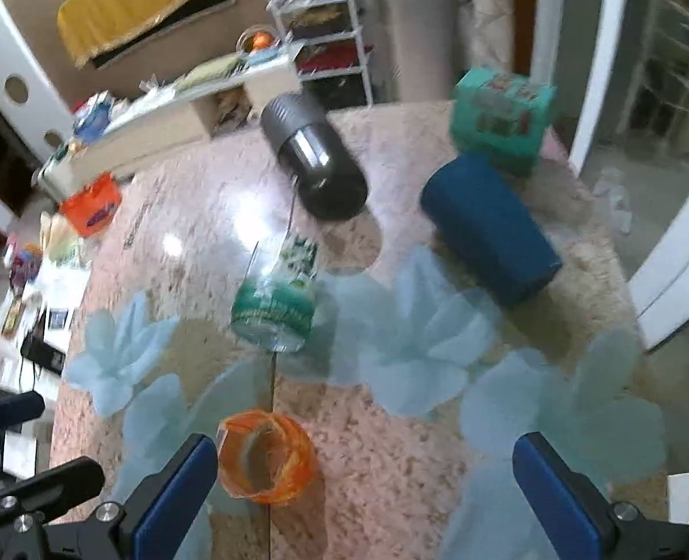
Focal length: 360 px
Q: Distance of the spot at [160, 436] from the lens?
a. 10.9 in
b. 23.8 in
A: a
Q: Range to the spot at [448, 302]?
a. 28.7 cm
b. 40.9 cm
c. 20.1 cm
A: a
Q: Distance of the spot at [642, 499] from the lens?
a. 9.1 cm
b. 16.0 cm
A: b
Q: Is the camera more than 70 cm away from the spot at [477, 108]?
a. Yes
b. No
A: b
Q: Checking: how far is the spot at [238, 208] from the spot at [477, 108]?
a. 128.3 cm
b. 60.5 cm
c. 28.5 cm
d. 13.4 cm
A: c
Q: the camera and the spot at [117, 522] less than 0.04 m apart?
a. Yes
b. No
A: b
